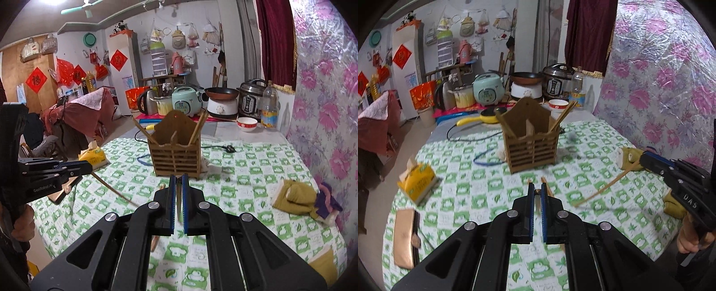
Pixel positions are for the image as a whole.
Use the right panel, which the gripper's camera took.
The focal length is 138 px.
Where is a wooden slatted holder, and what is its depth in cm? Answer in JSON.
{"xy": [534, 147], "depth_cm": 36.5}
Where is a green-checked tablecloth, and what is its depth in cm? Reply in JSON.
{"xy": [470, 179], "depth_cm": 35.6}
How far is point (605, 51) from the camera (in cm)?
55.5
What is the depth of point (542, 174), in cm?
39.2
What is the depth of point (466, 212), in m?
0.27
